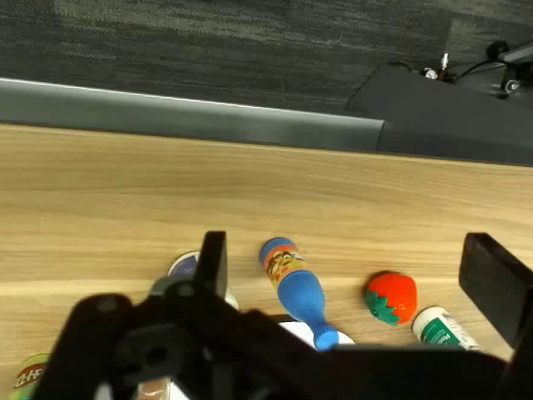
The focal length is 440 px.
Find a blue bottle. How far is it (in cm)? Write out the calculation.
Position in the image: (291, 276)
Edges: (282, 303), (319, 283)
Span in the image = √((319 − 282)² + (303 − 283)²) = 42 px
Physical span ≈ 3.1 cm
Depth = focal length × physical span / span in the image = 440 × 3.1 / 42 = 32.5 cm
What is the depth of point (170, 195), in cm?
33.0
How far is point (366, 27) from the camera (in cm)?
145.4
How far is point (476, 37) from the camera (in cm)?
158.6
